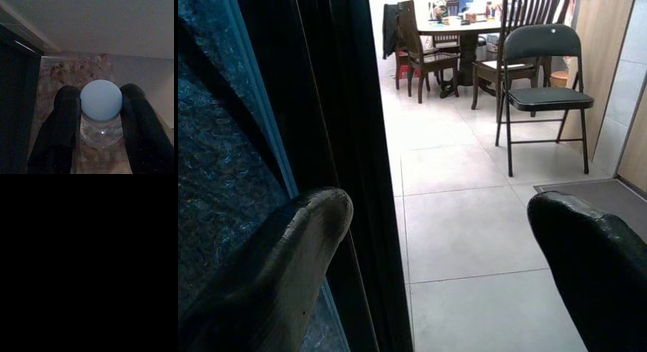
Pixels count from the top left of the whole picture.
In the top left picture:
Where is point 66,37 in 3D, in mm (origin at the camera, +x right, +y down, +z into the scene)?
(-70, -171, 509)

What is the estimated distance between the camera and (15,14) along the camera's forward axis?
1.269 ft

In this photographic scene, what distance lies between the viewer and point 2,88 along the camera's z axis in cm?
52.2

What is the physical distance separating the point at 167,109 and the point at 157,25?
390mm

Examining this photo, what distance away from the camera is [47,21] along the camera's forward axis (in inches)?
15.88

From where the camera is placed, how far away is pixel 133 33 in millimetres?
408

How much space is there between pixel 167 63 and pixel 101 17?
1.347ft

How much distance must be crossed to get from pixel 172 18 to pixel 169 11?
29 mm

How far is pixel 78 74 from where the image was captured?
0.67 meters

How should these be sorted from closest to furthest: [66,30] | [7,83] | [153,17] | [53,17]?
[153,17] → [53,17] → [66,30] → [7,83]

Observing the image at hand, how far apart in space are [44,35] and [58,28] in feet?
0.35

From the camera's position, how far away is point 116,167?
613 millimetres

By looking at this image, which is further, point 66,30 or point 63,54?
point 63,54

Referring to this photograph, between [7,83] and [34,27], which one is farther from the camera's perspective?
[7,83]

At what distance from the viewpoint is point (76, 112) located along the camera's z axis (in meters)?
0.07

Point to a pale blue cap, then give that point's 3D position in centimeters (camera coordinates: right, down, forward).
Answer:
(101,99), at (0.8, 0.8, 8.7)

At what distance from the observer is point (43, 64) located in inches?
27.29

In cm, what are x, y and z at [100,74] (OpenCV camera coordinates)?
(5.8, -5.4, 65.2)

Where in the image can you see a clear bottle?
(101, 131)
